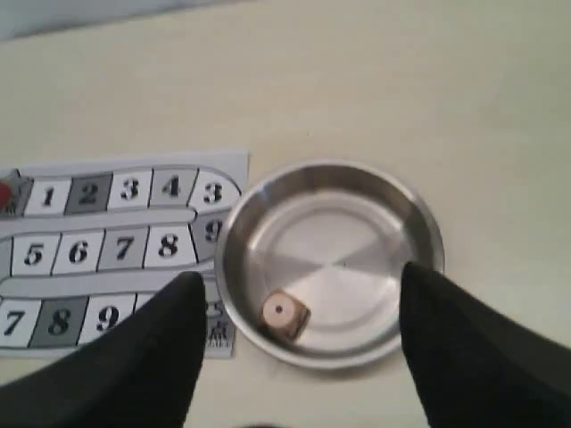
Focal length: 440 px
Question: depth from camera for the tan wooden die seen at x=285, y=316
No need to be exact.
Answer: ~34 cm

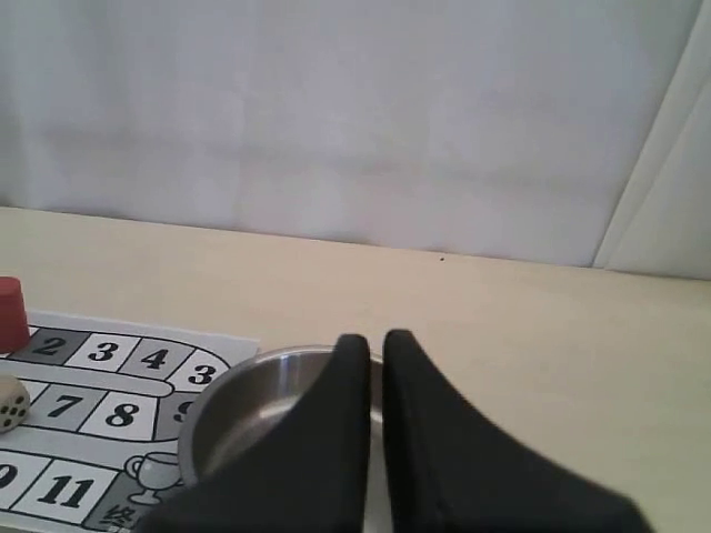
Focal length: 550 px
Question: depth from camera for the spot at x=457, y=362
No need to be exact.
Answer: ~50 cm

